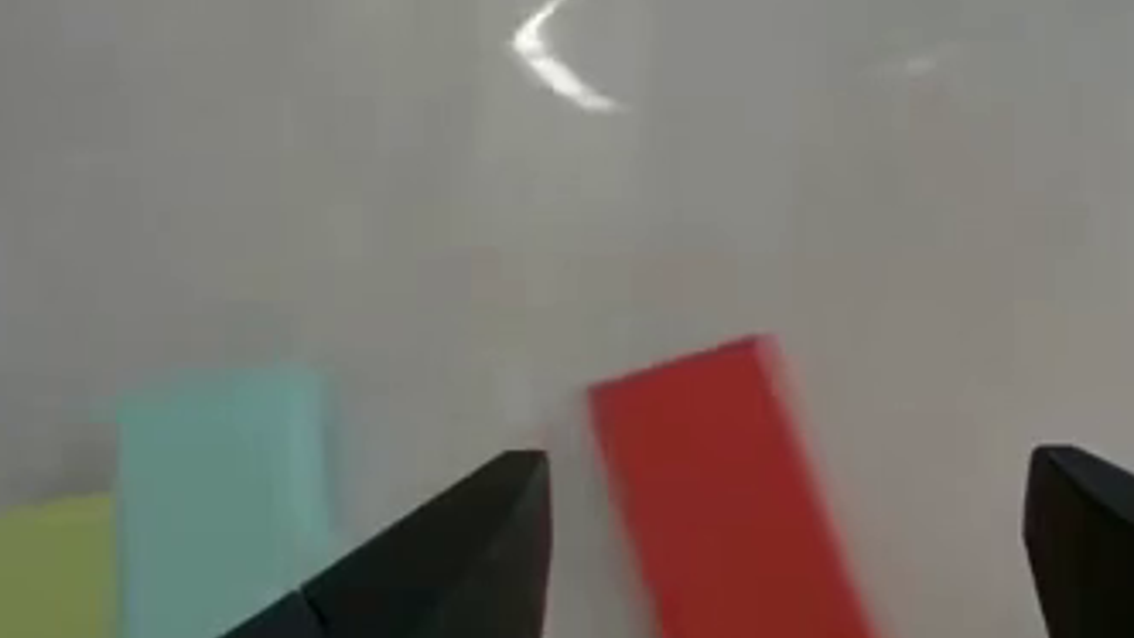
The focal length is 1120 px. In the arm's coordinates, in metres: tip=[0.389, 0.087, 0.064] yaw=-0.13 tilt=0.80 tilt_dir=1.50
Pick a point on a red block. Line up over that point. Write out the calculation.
Red block: at (736, 544)
Spot straight below the gripper: (808, 609)
Error right in the picture ≈ -0.010 m
Error up in the picture ≈ 0.010 m
Picture right, in the arm's axes = (cos(yaw), sin(yaw)) = (cos(-0.13), sin(-0.13)) = (0.992, -0.130)
Picture up, in the arm's axes = (-sin(yaw), cos(yaw)) = (0.130, 0.992)
Move = error right * picture right + error up * picture up = -0.010 * (0.992, -0.130) + 0.010 * (0.130, 0.992) = (-0.009, 0.011) m
New position = tip + move = (0.389, 0.087) + (-0.009, 0.011) = (0.380, 0.098) m
Length of the move = sqrt((-0.009)^2 + 0.011^2) = 0.014 m
Lined up before the move (within 0.02 m)? 0.014 < 0.02, so yes
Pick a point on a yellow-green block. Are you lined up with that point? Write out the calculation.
Yellow-green block: at (11, 609)
Spot straight below the gripper: (808, 609)
Error right in the picture ≈ -0.114 m
Error up in the picture ≈ -0.001 m
Picture right, in the arm's axes = (cos(yaw), sin(yaw)) = (cos(-0.13), sin(-0.13)) = (0.992, -0.130)
Picture up, in the arm's axes = (-sin(yaw), cos(yaw)) = (0.130, 0.992)
Move = error right * picture right + error up * picture up = -0.114 * (0.992, -0.130) + (-0.001) * (0.130, 0.992) = (-0.113, 0.014) m
New position = tip + move = (0.389, 0.087) + (-0.113, 0.014) = (0.276, 0.101) m
Length of the move = sqrt((-0.113)^2 + 0.014^2) = 0.114 m
Lined up (within 0.02 m)? 0.114 >= 0.02, so no
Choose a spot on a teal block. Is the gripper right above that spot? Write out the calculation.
Teal block: at (227, 516)
Spot straight below the gripper: (808, 609)
Error right in the picture ≈ -0.085 m
Error up in the picture ≈ 0.013 m
Picture right, in the arm's axes = (cos(yaw), sin(yaw)) = (cos(-0.13), sin(-0.13)) = (0.992, -0.130)
Picture up, in the arm's axes = (-sin(yaw), cos(yaw)) = (0.130, 0.992)
Move = error right * picture right + error up * picture up = -0.085 * (0.992, -0.130) + 0.013 * (0.130, 0.992) = (-0.083, 0.024) m
New position = tip + move = (0.389, 0.087) + (-0.083, 0.024) = (0.306, 0.111) m
Length of the move = sqrt((-0.083)^2 + 0.024^2) = 0.086 m
Lined up (within 0.02 m)? 0.086 >= 0.02, so no
